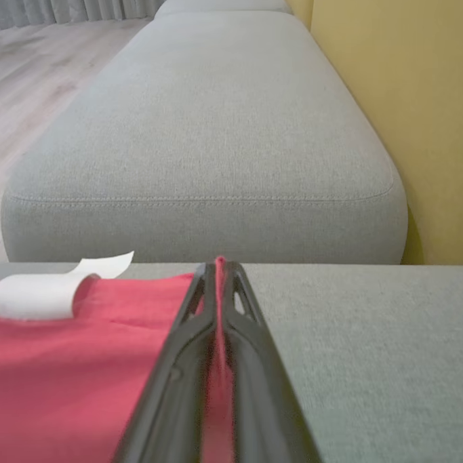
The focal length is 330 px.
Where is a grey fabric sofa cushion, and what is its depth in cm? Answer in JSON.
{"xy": [211, 156], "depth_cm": 43.1}
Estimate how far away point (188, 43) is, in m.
0.799
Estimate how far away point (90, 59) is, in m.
2.048
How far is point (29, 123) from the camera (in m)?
1.389
